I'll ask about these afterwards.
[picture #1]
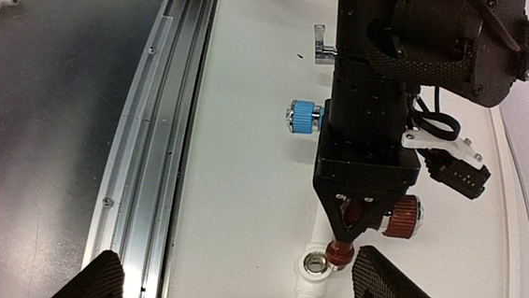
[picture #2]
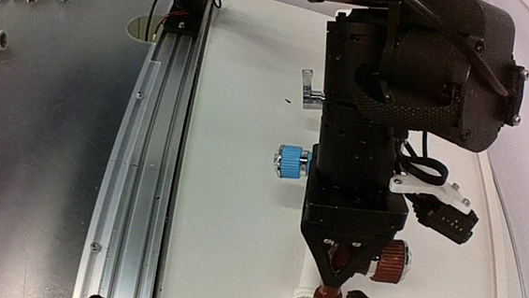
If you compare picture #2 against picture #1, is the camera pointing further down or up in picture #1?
Down
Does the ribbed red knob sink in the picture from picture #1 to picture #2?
Yes
